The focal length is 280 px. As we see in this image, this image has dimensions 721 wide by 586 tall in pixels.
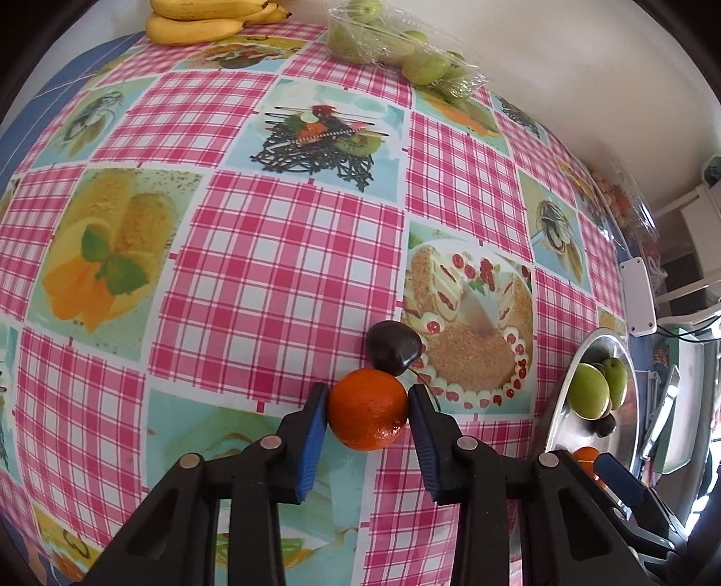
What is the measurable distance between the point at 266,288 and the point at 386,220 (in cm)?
8.1

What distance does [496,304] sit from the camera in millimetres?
174

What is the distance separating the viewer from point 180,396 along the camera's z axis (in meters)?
0.104

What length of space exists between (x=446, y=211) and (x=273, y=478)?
182mm

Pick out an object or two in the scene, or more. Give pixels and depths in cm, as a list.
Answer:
- dark cherry (393,353): 12.3 cm
- table (280,253): 13.5 cm
- orange (368,409): 10.2 cm

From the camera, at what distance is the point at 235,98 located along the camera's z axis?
0.475ft

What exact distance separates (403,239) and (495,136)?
8.05 inches

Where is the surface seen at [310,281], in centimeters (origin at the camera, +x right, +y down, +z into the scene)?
(-2.8, -1.8, 13.7)

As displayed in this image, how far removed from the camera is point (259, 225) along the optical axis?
0.440 ft

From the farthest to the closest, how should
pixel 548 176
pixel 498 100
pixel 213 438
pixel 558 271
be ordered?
pixel 498 100, pixel 548 176, pixel 558 271, pixel 213 438

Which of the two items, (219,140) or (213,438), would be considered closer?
(213,438)

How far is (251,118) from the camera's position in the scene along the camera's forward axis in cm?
14.6

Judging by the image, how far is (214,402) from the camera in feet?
0.359

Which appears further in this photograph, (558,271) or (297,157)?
(558,271)

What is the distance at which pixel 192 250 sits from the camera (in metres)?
0.120

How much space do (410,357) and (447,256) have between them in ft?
0.251

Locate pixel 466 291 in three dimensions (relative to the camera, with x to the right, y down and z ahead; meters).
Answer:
(0.064, -0.016, 0.166)

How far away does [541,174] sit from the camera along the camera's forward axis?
0.244m
